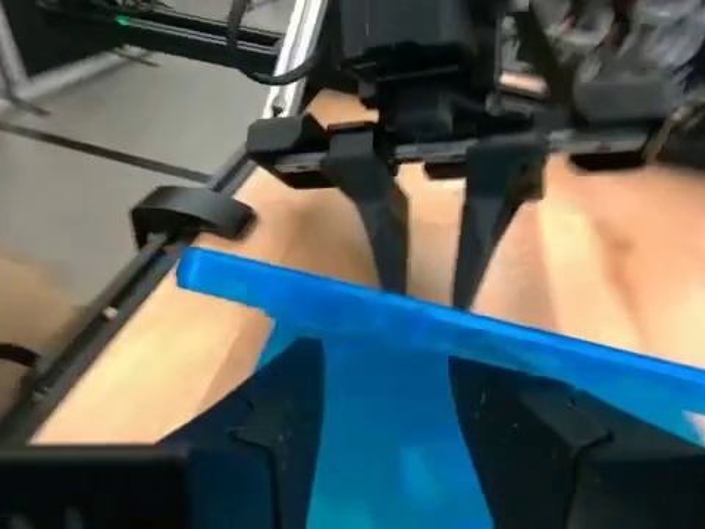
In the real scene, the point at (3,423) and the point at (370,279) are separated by 156 millimetres, point to point.
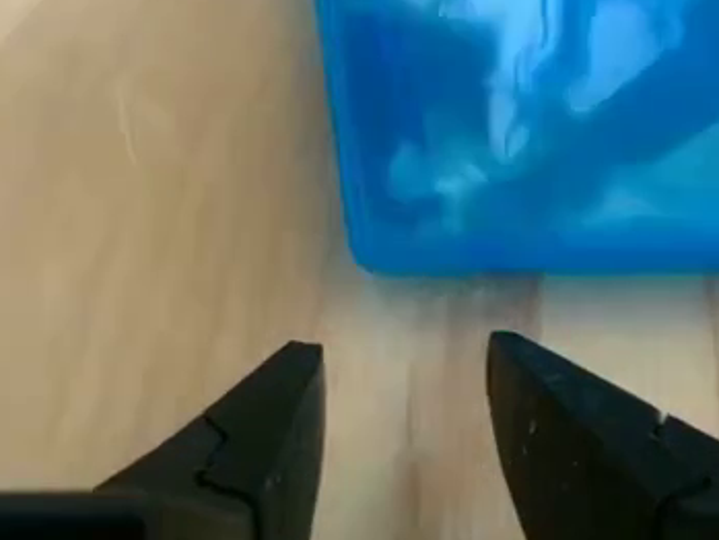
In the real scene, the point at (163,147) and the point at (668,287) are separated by 120 millimetres, point to point.
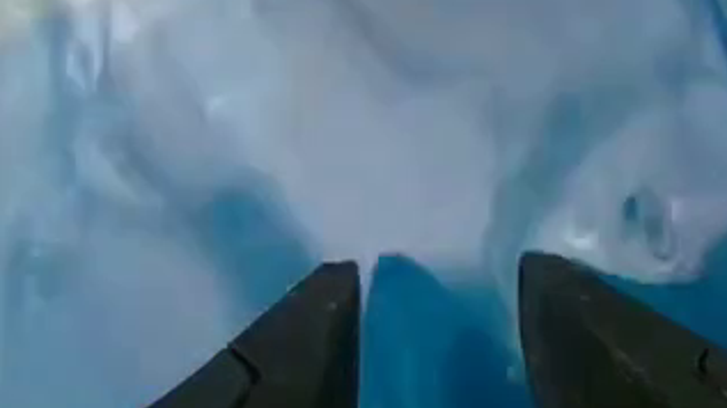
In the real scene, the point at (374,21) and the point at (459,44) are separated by 19 millimetres, point to point.
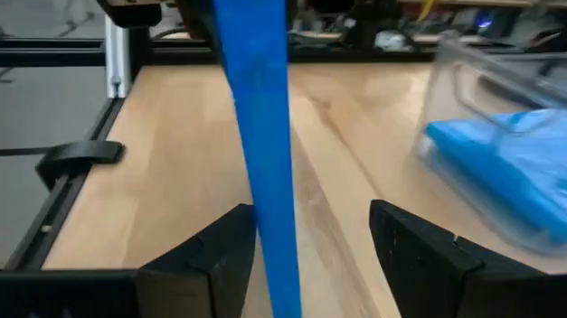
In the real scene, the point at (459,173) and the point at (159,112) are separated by 307 millimetres, point to point.
